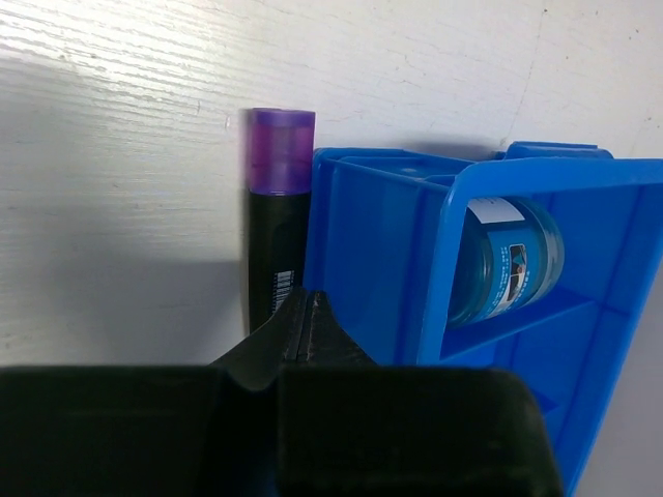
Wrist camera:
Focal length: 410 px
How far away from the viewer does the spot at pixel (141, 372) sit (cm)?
3.4 cm

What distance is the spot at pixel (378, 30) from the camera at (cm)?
18.2 cm

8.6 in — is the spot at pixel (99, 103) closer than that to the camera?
yes

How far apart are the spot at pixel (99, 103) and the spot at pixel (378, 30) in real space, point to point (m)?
0.121 m

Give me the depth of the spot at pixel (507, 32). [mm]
227 mm

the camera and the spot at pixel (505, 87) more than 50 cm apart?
no

